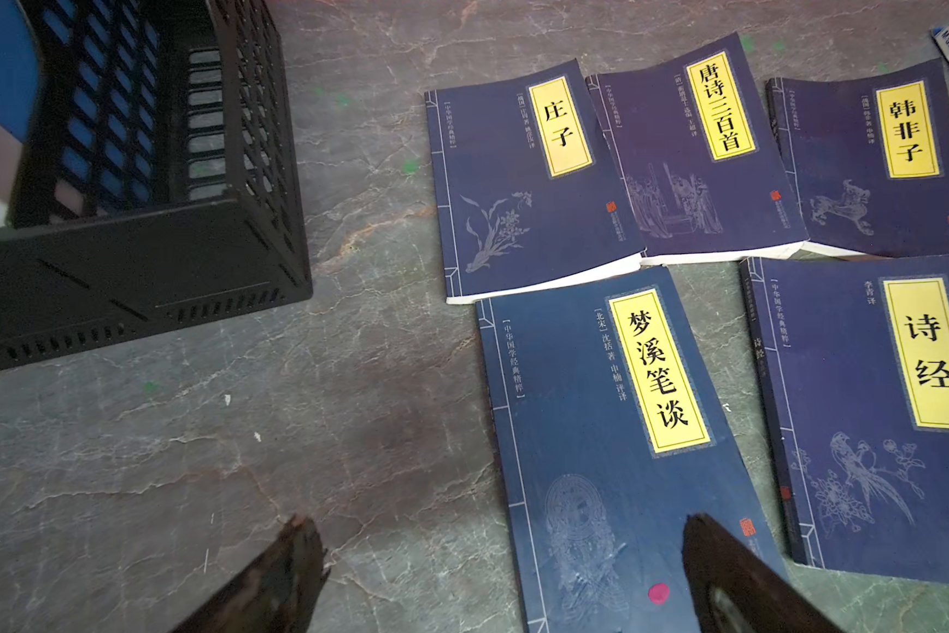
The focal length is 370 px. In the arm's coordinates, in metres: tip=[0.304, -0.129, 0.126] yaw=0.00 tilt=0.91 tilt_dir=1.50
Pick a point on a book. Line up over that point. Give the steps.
Book: pixel (596, 426)
Going straight down, the gripper lands at: (483, 520)
Error right in the image ≈ 0.064 m
Error up in the image ≈ 0.046 m
Image right, in the arm's axes = (cos(yaw), sin(yaw)) = (cos(0.00), sin(0.00)) = (1.000, 0.000)
Image up, in the arm's axes = (-sin(yaw), cos(yaw)) = (0.000, 1.000)
Move = error right × image right + error up × image up = 0.064 × (1.000, 0.000) + 0.046 × (0.000, 1.000) = (0.064, 0.046) m
New position = tip + move = (0.304, -0.129) + (0.064, 0.046) = (0.368, -0.083) m
Length of the move = √(0.064² + 0.046²) = 0.079 m
Lined up already (within 0.02 m)? 0.079 ≥ 0.02, so no
